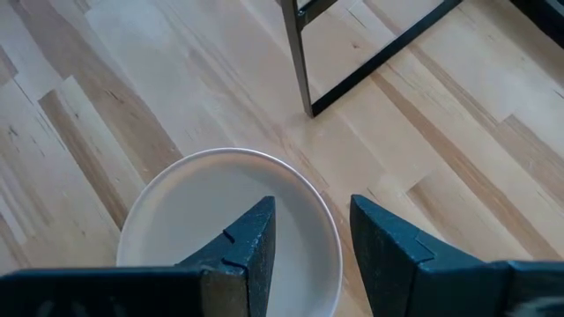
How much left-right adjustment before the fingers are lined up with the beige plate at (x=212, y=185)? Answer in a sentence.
The left/right gap between the gripper fingers and the beige plate at (x=212, y=185) measures 7.8 centimeters left.
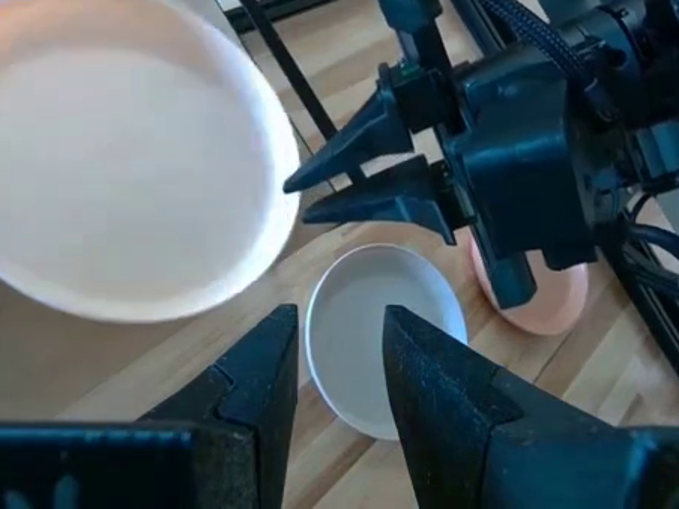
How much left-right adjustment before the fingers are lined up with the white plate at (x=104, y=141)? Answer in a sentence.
The left/right gap between the gripper fingers and the white plate at (x=104, y=141) measures 11.9 centimeters left.
